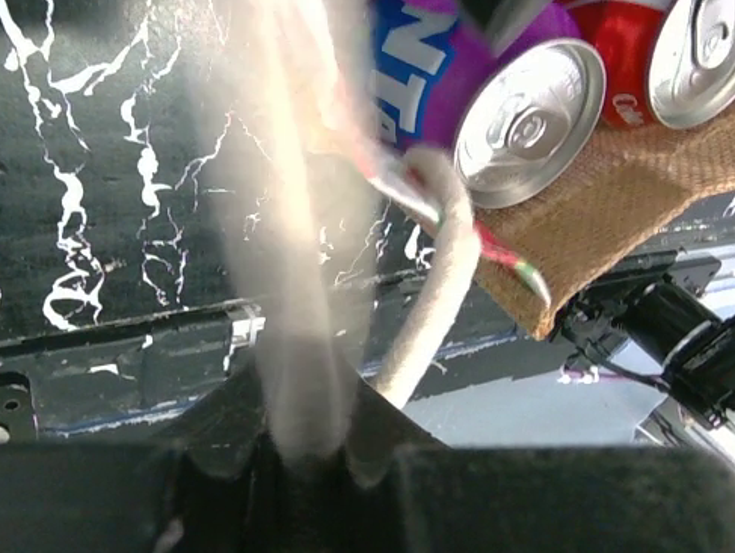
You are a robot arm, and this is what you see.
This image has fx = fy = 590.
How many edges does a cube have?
A cube has 12 edges.
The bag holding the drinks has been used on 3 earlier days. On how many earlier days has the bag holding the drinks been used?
The bag has been used on 3 earlier days.
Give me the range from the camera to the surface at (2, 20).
0.188 meters
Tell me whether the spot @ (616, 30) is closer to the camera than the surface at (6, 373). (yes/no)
yes
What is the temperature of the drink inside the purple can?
The photo can't show the temperature of the drink, so I can't tell.
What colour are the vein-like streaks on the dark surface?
The streaks are white.
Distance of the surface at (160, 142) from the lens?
0.245 meters
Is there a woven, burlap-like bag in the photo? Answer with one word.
Yes
